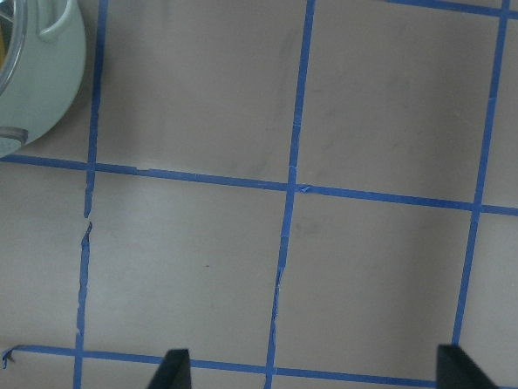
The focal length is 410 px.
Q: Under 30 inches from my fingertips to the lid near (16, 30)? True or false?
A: true
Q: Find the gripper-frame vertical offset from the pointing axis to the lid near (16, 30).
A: 7.5 inches up
